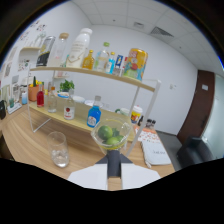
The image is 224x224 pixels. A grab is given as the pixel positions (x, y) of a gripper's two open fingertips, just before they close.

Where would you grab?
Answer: [[44, 146], [69, 143]]

